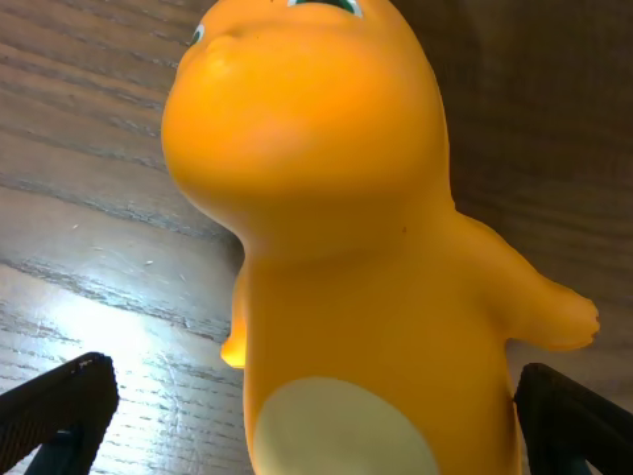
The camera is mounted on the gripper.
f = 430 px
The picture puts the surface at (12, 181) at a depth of one hundred thirty-five millimetres.
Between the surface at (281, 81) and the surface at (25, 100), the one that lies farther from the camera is the surface at (25, 100).
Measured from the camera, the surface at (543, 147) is one hundred forty-two millimetres away.
